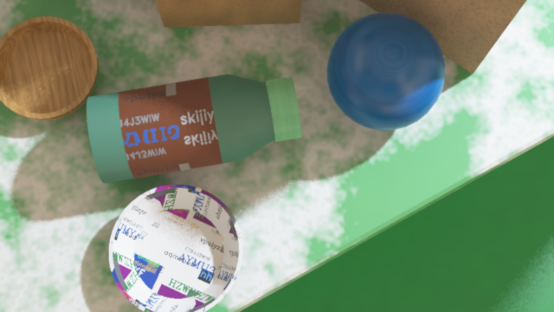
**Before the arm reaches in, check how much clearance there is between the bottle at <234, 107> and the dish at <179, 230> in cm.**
0.6

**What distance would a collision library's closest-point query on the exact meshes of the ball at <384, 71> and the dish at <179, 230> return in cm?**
7.2

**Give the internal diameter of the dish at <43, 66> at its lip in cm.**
4.8

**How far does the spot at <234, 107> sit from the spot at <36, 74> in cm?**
11.4

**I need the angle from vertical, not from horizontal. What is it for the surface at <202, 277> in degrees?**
90

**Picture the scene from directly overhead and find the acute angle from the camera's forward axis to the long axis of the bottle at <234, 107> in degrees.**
79

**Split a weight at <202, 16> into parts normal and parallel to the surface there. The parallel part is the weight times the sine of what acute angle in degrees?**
90

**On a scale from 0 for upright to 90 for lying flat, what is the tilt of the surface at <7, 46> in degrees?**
11

